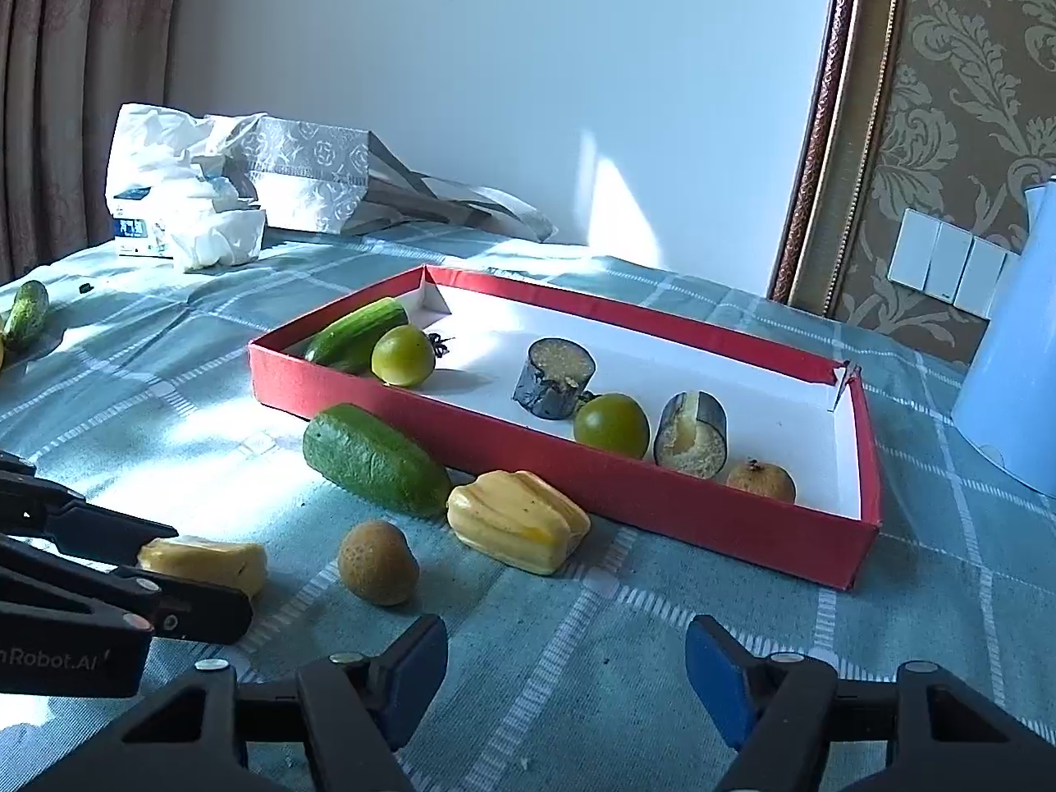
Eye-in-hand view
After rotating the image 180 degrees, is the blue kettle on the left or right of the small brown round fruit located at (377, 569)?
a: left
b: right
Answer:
a
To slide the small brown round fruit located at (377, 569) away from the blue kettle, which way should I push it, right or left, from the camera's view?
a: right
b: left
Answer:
b
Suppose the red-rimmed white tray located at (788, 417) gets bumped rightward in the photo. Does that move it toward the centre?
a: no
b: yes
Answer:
a
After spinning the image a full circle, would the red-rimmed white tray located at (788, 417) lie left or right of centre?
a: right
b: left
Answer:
a
